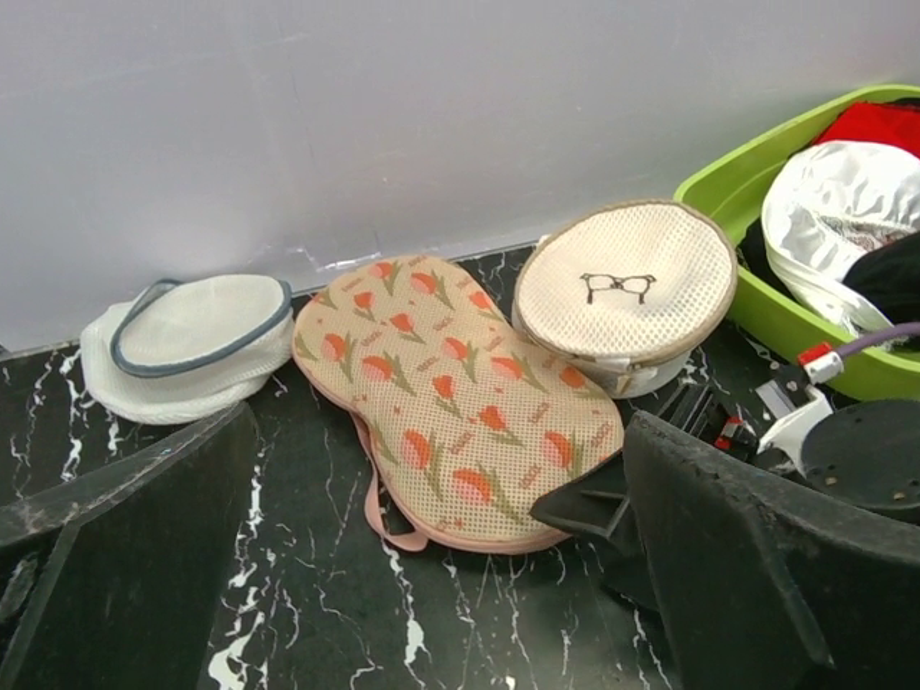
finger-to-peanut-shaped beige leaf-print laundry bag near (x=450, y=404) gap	314 millimetres
